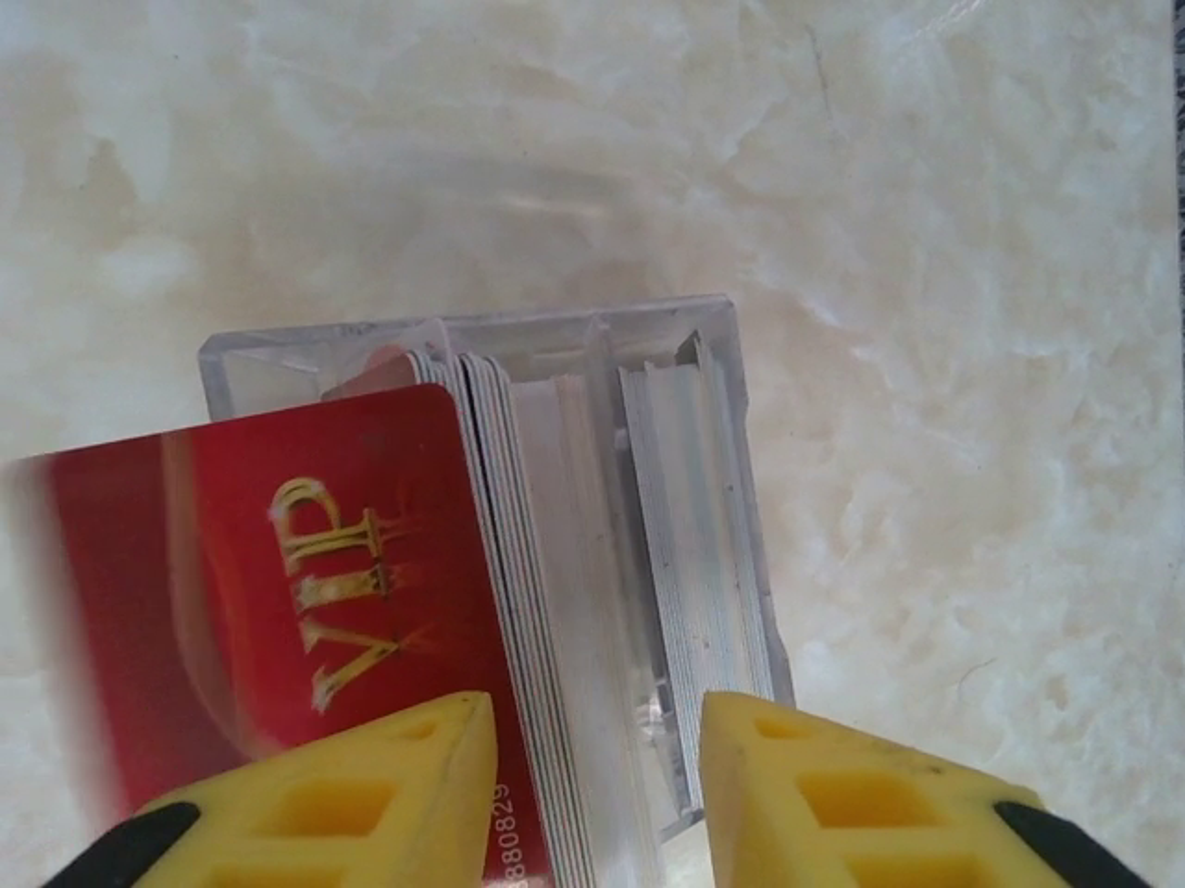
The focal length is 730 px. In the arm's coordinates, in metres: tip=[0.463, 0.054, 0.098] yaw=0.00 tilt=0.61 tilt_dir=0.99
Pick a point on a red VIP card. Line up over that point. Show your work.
Red VIP card: pixel (282, 578)
Where the gripper would land: (462, 613)
Offset right in the image ≈ -0.038 m
Offset up in the image ≈ 0.018 m
Image right, in the arm's axes = (cos(yaw), sin(yaw)) = (cos(0.00), sin(0.00)) = (1.000, 0.000)
Image up, in the arm's axes = (-sin(yaw), cos(yaw)) = (0.000, 1.000)
Move = offset right × image right + offset up × image up = -0.038 × (1.000, 0.000) + 0.018 × (0.000, 1.000) = (-0.038, 0.018) m
Target = tip + move = (0.463, 0.054) + (-0.038, 0.018) = (0.425, 0.072) m
Length of the move = √((-0.038)² + 0.018²) = 0.042 m
Already lined up (within 0.02 m)? 0.042 ≥ 0.02, so no
